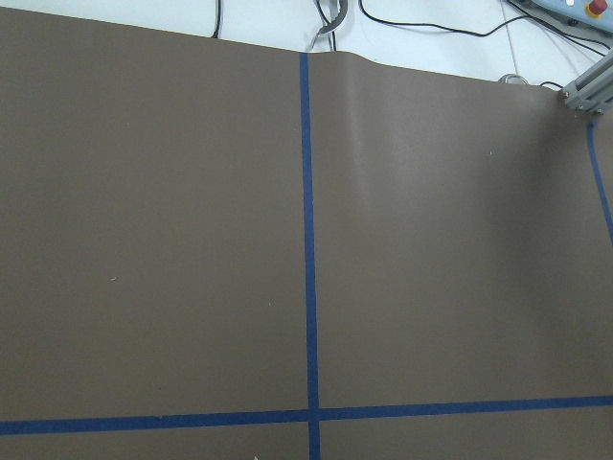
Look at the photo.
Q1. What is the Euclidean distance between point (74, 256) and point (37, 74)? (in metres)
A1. 0.194 metres

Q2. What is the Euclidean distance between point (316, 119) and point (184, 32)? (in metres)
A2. 0.268 metres

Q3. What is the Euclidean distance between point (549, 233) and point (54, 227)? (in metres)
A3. 0.536 metres

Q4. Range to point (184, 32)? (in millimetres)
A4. 625 millimetres

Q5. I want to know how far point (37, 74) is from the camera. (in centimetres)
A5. 44.1 centimetres

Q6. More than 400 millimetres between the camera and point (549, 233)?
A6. yes

